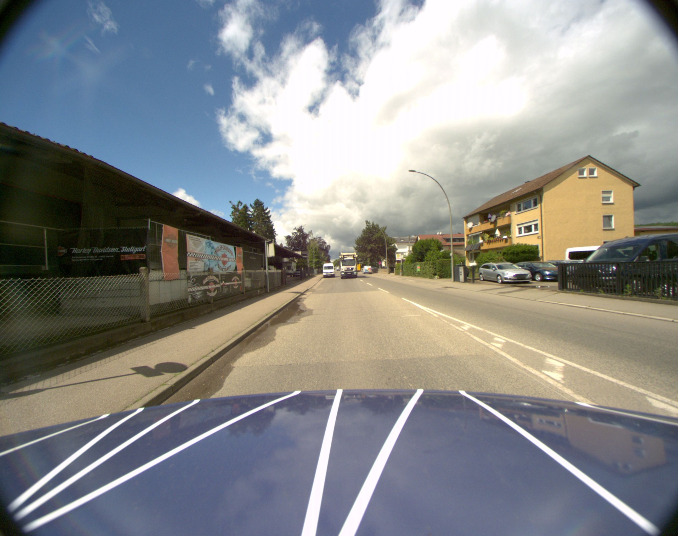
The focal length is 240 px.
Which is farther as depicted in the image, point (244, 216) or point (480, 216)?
point (244, 216)

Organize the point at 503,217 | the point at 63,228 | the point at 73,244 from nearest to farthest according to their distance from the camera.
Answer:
the point at 73,244
the point at 63,228
the point at 503,217

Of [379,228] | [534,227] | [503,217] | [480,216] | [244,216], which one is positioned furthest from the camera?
[244,216]

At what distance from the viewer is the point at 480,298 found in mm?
11636

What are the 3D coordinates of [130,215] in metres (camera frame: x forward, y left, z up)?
(11.26, 9.91, 2.63)

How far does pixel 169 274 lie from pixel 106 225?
5272 millimetres

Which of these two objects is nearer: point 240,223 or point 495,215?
point 495,215

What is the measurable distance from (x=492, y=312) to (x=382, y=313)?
3.79m

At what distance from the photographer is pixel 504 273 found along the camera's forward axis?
53.9 ft

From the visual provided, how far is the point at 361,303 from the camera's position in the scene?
36.6ft

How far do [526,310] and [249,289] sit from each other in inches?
545

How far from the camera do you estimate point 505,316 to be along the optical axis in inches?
295

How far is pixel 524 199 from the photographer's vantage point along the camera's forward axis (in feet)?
90.8

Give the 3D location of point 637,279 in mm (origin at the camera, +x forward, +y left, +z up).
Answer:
(8275, -10337, -289)

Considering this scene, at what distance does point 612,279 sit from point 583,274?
88cm

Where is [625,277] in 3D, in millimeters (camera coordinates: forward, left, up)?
(8648, -10361, -249)

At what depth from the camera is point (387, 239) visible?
178 feet

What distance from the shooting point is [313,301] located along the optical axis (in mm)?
12509

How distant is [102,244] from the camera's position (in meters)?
6.77

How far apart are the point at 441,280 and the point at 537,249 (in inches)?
466

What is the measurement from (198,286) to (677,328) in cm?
1288

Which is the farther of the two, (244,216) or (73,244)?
(244,216)

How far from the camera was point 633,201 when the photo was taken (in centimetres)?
2536
